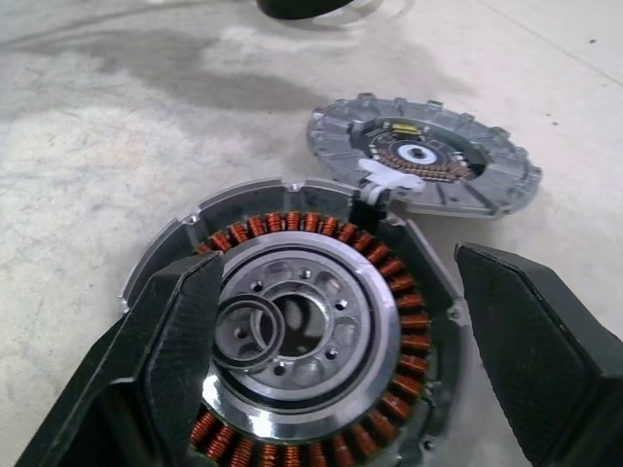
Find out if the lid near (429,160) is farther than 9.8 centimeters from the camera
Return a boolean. true
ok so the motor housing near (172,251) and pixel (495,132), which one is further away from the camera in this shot pixel (495,132)
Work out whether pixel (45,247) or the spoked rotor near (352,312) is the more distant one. pixel (45,247)
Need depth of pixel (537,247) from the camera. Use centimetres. 14.6 centimeters
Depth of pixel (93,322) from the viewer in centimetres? 12.0 centimeters
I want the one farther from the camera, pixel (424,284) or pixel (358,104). pixel (358,104)
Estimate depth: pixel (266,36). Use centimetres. 22.1 centimeters
